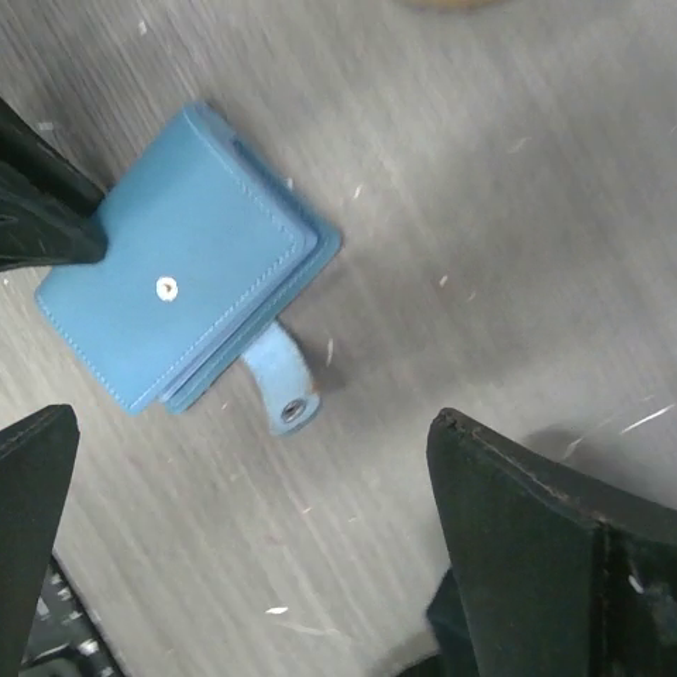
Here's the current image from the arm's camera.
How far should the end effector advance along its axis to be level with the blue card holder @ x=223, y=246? ~8.4 centimeters
